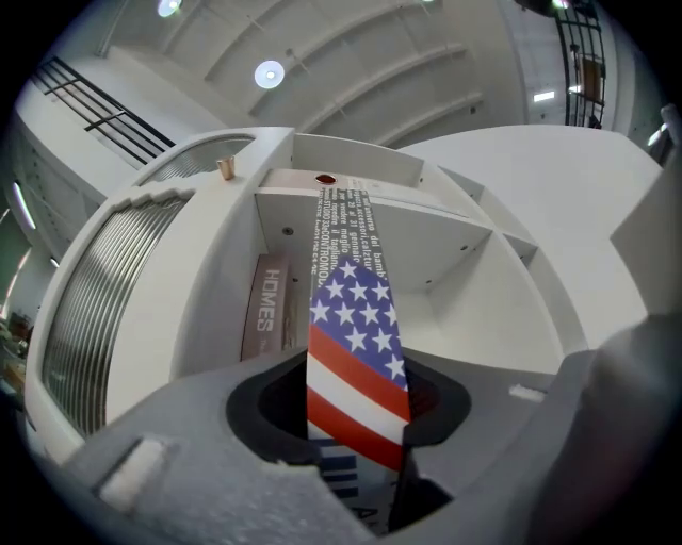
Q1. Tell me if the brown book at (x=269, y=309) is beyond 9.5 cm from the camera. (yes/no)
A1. yes

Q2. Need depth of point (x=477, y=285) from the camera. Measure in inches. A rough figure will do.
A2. roughly 10 in

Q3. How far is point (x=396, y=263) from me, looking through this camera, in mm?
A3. roughly 289 mm

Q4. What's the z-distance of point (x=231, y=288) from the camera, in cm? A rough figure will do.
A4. roughly 12 cm

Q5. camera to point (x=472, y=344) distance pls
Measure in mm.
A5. roughly 261 mm

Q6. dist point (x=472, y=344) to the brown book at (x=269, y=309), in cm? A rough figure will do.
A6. roughly 38 cm

